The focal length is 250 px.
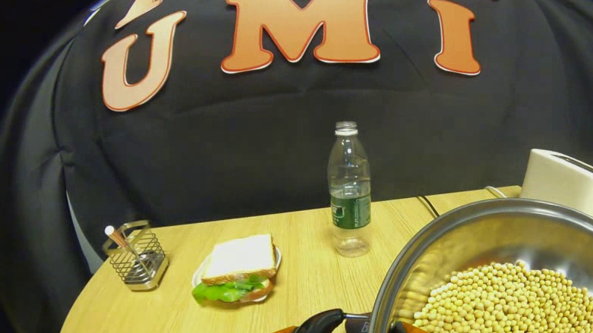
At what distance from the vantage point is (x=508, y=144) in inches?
19.94

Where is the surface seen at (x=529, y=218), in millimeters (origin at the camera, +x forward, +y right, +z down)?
(140, 209, 41)

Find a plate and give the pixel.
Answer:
(279, 259)

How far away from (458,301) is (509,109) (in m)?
0.664

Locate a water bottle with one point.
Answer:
(349, 190)

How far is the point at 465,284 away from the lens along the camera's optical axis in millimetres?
142

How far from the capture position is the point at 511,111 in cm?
47.6

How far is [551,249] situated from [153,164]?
30.41 inches

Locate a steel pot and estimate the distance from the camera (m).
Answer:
(528, 239), 0.144 m

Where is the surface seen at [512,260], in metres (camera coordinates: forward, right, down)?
(0.150, 0.210, 0.096)

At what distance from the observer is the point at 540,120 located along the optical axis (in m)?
0.443

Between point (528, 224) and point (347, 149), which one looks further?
point (347, 149)

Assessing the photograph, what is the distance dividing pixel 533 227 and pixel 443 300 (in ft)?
0.409

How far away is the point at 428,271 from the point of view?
0.143 m

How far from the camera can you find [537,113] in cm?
44.1

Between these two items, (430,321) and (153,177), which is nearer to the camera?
(430,321)

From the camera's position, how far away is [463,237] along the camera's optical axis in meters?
0.153

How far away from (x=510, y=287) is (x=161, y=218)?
757 mm

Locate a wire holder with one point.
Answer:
(134, 258)

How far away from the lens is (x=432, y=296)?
0.460ft

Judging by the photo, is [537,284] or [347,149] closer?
[537,284]
